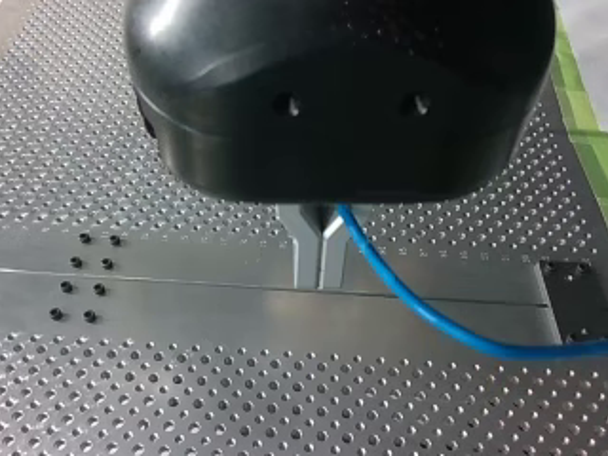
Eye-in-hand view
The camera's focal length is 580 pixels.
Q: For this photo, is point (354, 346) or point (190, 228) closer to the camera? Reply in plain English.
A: Point (354, 346) is nearer.
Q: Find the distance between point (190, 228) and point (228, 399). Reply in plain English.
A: They're about 7.6 inches apart.
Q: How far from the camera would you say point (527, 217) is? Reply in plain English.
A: Approximately 24.4 inches.
